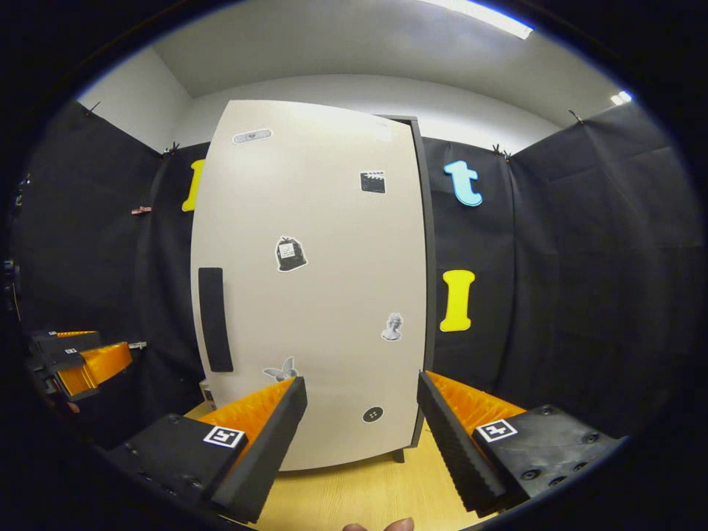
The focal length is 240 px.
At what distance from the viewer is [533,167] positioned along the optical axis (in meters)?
0.72

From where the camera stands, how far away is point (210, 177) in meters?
0.24

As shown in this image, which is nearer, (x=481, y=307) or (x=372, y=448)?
(x=372, y=448)

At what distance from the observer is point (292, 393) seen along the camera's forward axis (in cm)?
11.6

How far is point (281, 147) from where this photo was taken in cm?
27.8

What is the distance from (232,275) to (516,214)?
1.12 m

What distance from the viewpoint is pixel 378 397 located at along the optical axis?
1.023ft

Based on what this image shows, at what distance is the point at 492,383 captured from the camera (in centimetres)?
84.2

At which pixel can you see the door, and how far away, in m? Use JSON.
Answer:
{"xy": [323, 280], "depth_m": 0.293}

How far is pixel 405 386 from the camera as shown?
329 mm

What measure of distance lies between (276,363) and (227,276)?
0.14m

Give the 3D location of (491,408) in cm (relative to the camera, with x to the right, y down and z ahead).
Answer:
(6.5, 7.6, 7.7)

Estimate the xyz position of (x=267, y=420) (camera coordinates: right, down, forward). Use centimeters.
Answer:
(-4.1, 8.3, 8.2)

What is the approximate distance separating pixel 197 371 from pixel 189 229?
0.64 meters

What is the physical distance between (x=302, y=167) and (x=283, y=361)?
0.951 feet

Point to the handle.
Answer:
[215,318]

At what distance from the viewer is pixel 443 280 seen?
2.859 ft

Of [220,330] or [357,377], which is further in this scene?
[357,377]

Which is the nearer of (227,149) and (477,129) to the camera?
(227,149)
